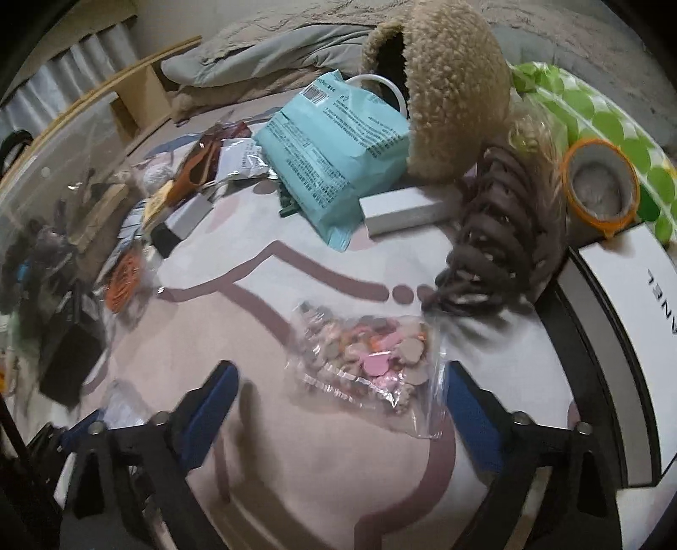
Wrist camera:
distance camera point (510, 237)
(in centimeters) Point (510, 237) sits about 8.3 cm away.
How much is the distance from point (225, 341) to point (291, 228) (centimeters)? About 9.3 cm.
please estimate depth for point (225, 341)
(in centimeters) 14.4 cm.
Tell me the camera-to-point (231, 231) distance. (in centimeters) Somewhere near 20.2 cm.
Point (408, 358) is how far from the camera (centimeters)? It's about 11.4 cm away.
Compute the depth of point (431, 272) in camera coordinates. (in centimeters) The depth is 14.2 cm.
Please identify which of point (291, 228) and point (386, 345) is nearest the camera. Point (386, 345), it seems.
